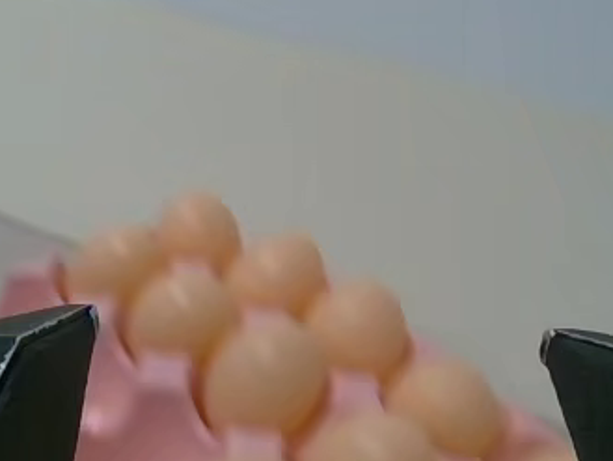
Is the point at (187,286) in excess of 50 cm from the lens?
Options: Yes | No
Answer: No
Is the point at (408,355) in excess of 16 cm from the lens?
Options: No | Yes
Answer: Yes
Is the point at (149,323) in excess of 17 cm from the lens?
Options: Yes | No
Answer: Yes
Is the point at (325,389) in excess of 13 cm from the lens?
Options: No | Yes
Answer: Yes
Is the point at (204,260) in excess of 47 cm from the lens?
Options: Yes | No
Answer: No
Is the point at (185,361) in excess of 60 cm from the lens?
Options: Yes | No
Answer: No
